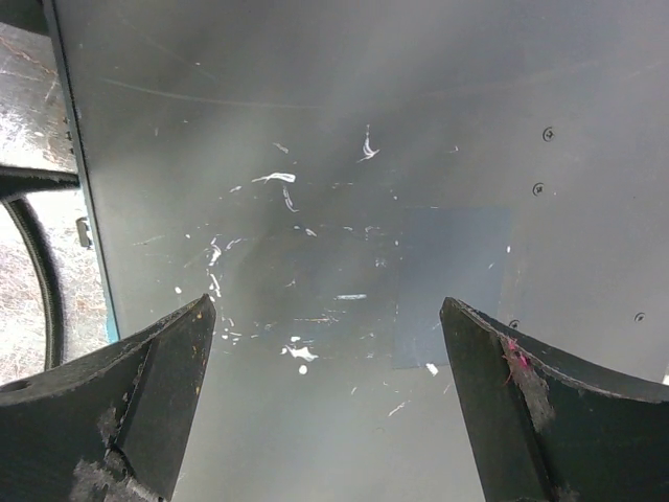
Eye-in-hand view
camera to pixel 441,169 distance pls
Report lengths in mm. 172 mm
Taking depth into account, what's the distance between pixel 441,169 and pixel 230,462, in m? 0.176 m
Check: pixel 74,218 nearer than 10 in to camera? yep
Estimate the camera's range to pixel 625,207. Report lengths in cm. 19.1 cm
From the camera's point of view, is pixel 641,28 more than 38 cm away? nope
